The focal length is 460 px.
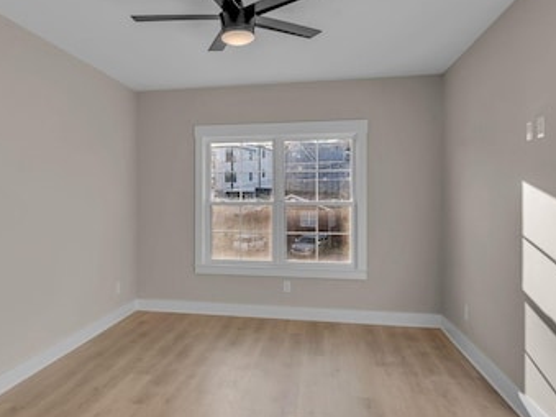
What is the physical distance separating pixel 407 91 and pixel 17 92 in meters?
3.82

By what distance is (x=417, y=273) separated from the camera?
5119mm

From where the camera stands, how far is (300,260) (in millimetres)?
5303

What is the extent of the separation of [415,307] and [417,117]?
2.04 meters

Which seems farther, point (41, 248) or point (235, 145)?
point (235, 145)

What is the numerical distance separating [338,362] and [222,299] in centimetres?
185

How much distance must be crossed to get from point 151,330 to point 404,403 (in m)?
2.56

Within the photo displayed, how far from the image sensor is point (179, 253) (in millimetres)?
5365

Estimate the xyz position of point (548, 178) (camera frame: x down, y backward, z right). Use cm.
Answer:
(-16, -275, 148)

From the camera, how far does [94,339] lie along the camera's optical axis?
167 inches

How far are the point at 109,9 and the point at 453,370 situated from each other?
12.3 ft

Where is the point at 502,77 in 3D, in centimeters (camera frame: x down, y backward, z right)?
(-91, -345, 155)

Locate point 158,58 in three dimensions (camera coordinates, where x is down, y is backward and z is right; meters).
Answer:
(-1.38, -4.14, -1.12)

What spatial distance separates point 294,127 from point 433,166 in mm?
1540

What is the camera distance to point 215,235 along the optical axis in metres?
5.44

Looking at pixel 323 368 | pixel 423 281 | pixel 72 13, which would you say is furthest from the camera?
pixel 423 281

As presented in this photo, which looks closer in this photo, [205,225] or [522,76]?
[522,76]

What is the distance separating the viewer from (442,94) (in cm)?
508

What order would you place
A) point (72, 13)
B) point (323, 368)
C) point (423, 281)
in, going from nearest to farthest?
1. point (72, 13)
2. point (323, 368)
3. point (423, 281)

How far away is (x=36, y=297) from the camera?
344 cm

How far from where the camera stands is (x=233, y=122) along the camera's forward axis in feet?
17.4

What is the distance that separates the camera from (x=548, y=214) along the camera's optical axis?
108 inches

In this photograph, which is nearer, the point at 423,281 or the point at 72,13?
the point at 72,13
